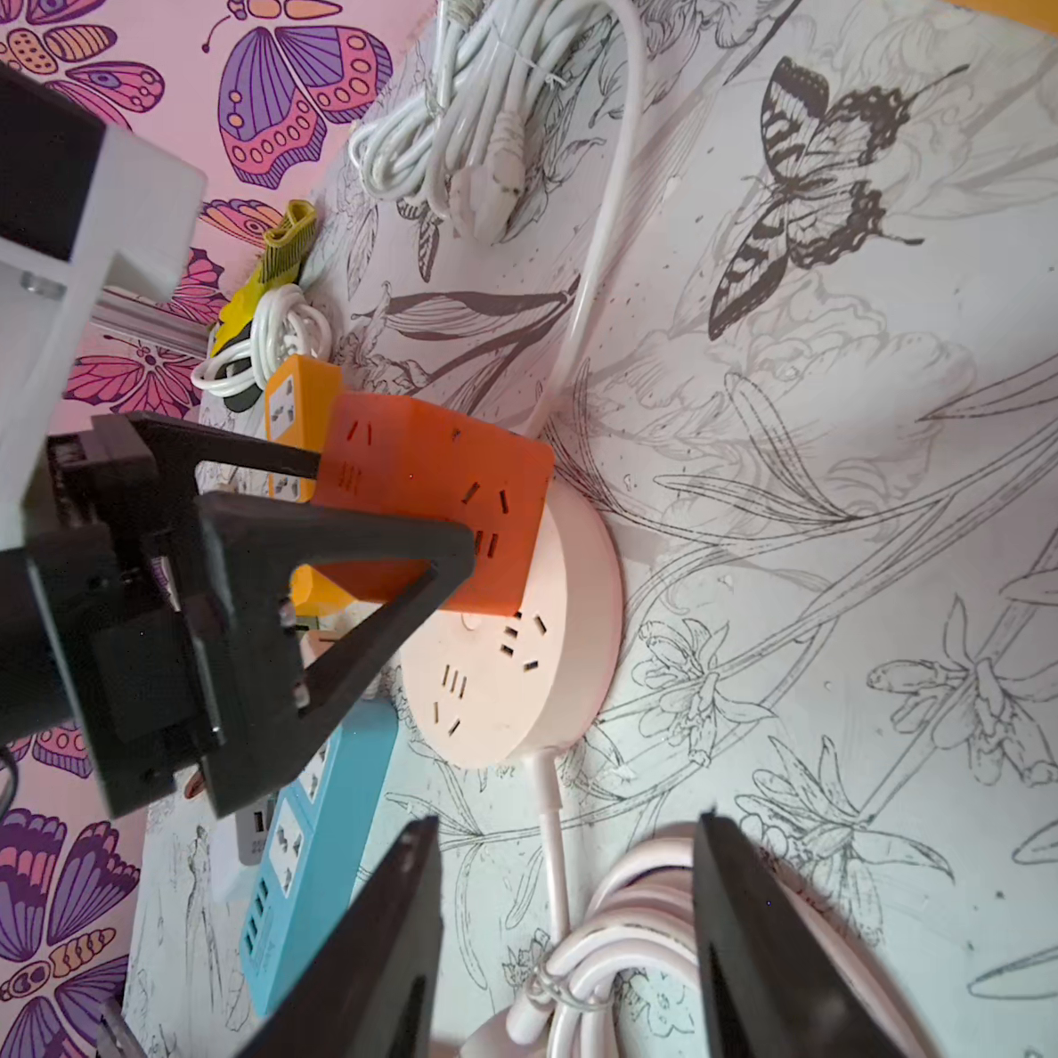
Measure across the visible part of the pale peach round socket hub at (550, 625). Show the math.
True span ≈ 10.1 cm
Opposite edges: (436, 752), (615, 554)
Span in pixels = √((615 − 436)² + (752 − 554)²) = 267 px
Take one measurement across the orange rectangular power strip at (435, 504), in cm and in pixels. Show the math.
True span ≈ 7.7 cm
Opposite edges: (319, 476), (538, 529)
Span in pixels = √((538 − 319)² + (529 − 476)²) = 225 px
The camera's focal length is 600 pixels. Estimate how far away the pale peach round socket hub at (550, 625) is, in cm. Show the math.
Depth = focal length × true span ÷ span in pixels = 600 × 10.1 ÷ 267 = 22.7 cm
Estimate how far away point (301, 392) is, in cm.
38.6
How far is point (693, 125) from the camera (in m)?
0.23
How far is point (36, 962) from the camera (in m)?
0.61
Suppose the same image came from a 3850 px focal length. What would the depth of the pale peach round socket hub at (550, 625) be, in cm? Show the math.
Depth = focal length × true span ÷ span in pixels = 3850 × 10.1 ÷ 267 = 145.6 cm
